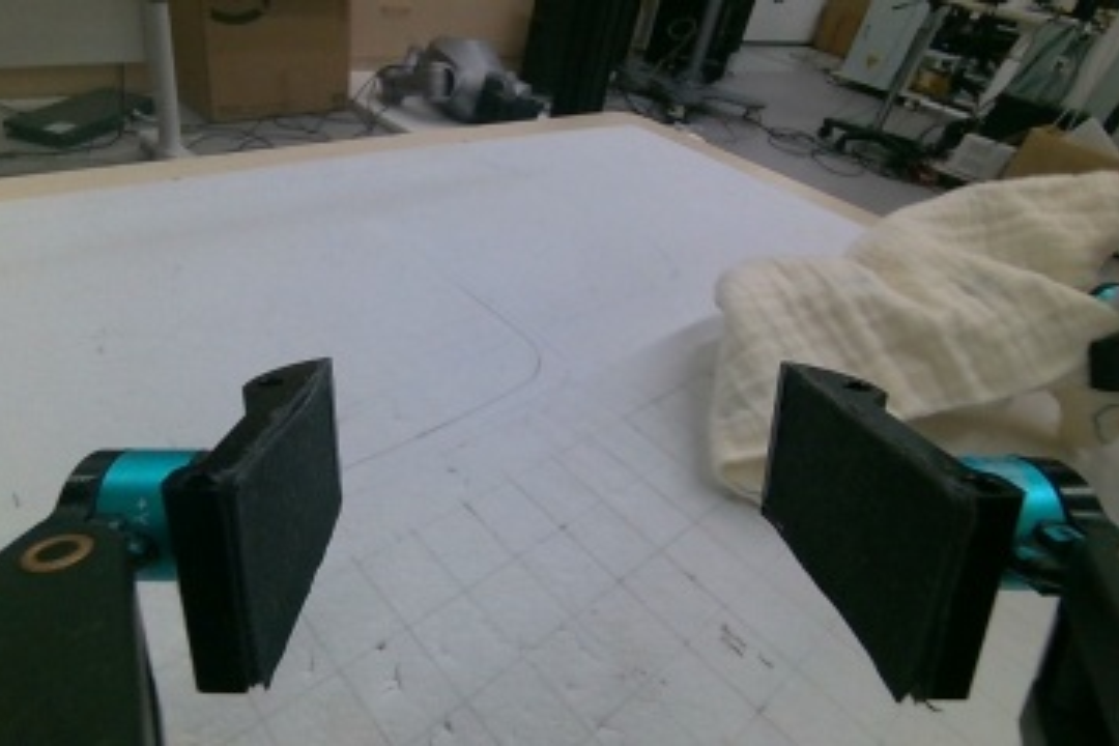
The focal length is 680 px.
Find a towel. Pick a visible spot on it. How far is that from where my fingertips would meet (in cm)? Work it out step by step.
Where the fingertips would meet: pixel (550, 410), depth ≈ 11.2 cm
Towel: pixel (952, 312), depth ≈ 24.5 cm
Ahead = object depth - fingertip depth = 24.5 - 11.2 = 13.3 cm
Right of the fingertips ≈ 16.1 cm
Down from the fingertips ≈ -2.8 cm
Straight-line distance = sqrt(ahead^2 + right^2 + down^2) = sqrt(13.3^2 + 16.1^2 + (-2.8)^2) = 21.1 cm
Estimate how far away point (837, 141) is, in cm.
321.0
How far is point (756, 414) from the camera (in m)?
0.238
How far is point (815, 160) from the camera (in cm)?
294.2
